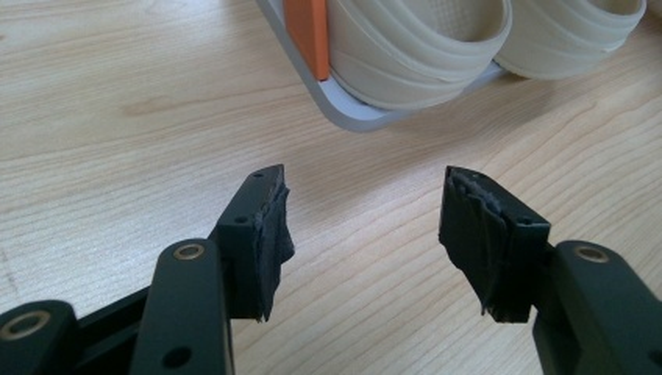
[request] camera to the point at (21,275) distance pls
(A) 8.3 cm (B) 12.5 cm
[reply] B
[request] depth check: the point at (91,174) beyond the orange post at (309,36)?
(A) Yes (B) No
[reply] B
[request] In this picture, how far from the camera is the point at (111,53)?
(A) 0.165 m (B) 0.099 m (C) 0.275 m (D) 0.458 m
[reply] A
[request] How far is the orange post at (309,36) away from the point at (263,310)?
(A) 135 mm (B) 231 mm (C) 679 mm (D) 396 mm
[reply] A
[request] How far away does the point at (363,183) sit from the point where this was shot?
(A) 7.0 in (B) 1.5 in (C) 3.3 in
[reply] A
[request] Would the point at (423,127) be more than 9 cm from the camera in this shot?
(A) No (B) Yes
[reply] B
